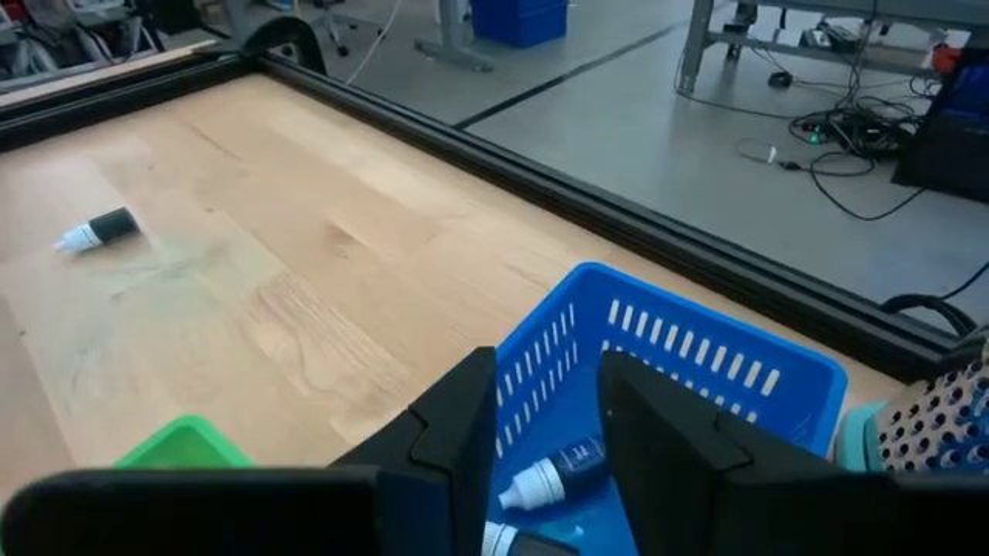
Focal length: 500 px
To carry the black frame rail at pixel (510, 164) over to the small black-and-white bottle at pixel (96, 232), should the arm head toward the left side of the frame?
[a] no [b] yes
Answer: b
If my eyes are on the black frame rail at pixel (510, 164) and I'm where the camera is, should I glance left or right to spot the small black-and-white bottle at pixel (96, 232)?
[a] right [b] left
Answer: b
